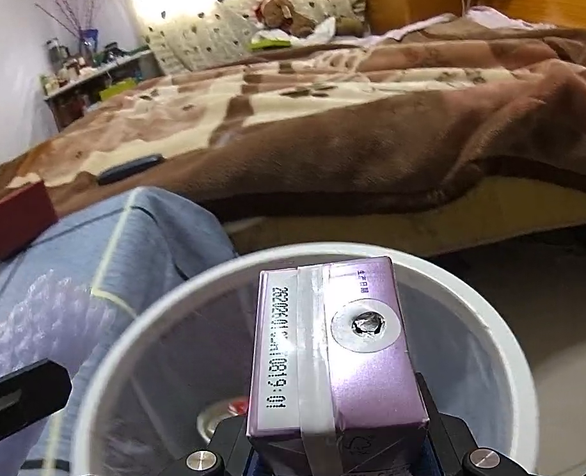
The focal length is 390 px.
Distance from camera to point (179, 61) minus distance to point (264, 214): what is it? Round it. The depth of point (179, 61) exceeds that of point (264, 214) by 69 inches.
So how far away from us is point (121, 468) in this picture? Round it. Relative to the camera, point (121, 468) sits at a depth of 7 inches.
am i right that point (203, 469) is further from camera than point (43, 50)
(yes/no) no
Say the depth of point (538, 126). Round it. The depth of point (538, 126) is 22 inches.
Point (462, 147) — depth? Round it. The range from the camera to point (462, 147) is 23 inches.
